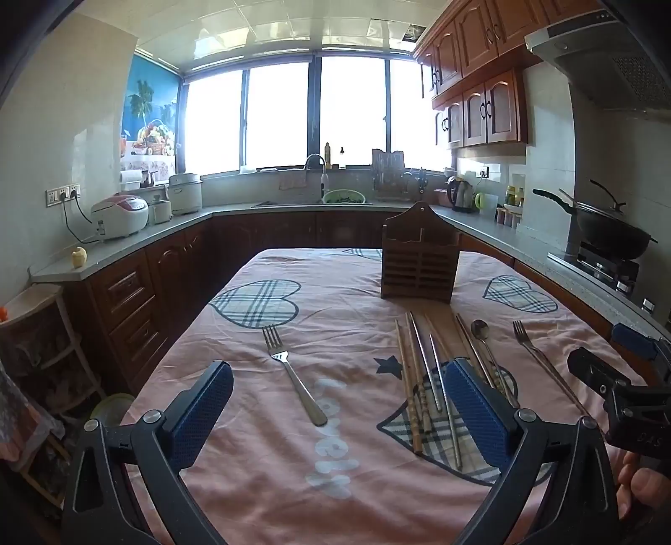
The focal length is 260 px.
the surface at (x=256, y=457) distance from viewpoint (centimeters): 16.8
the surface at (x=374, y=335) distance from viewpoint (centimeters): 34.5
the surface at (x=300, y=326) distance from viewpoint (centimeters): 37.4
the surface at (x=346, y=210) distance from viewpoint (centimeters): 161.5
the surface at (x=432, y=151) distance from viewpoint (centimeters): 183.1
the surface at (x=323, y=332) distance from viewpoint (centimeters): 35.6
